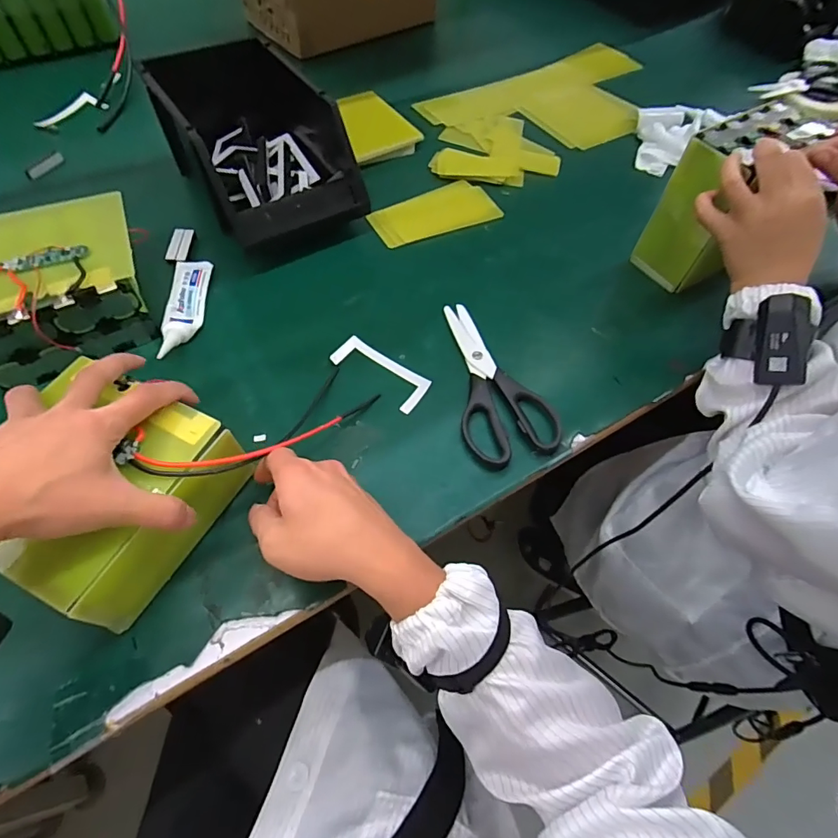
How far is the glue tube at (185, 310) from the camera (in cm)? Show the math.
Edge pixels: (186, 261), (162, 359)
Physical size parallel to the image plane ≈ 10.1 cm
Apparent size = √((186 − 162)² + (359 − 261)²) = 101 px
Focal length ≈ 460 px
Distance from the camera = focal length × physical size ÷ apparent size = 460 × 10.1 ÷ 101 = 46.0 cm
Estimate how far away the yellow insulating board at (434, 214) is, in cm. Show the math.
Edge pixels: (373, 229), (489, 196)
Physical size parallel to the image plane ≈ 15.1 cm
Apparent size = √((489 − 373)² + (229 − 196)²) = 121 px
Distance from the camera = focal length × physical size ÷ apparent size = 460 × 15.1 ÷ 121 = 57.4 cm
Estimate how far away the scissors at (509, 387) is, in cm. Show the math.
Edge pixels: (442, 309), (560, 447)
Physical size parallel to the image plane ≈ 17.5 cm
Apparent size = √((560 − 442)² + (447 − 309)²) = 182 px
Distance from the camera = focal length × physical size ÷ apparent size = 460 × 17.5 ÷ 182 = 44.2 cm
